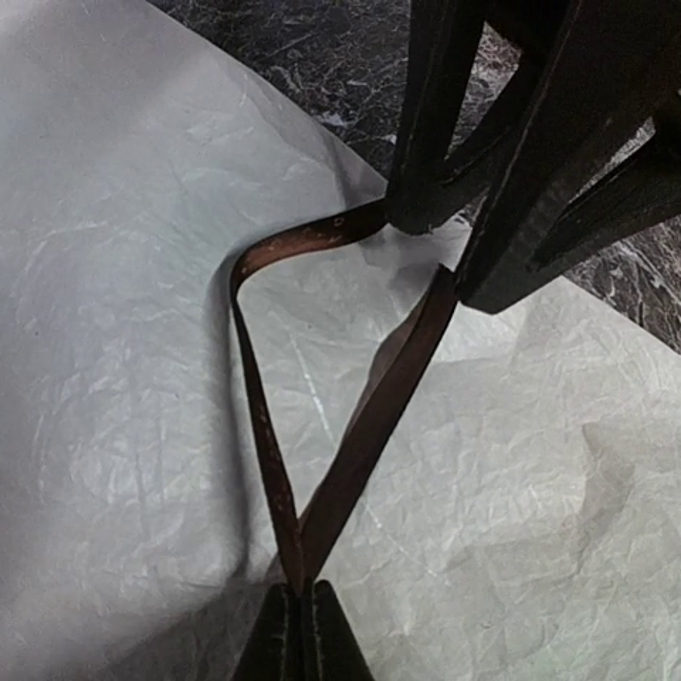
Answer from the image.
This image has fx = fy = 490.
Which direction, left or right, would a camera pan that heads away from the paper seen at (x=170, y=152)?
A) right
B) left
A) right
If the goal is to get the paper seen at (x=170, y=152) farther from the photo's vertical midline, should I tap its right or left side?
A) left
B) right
B) right
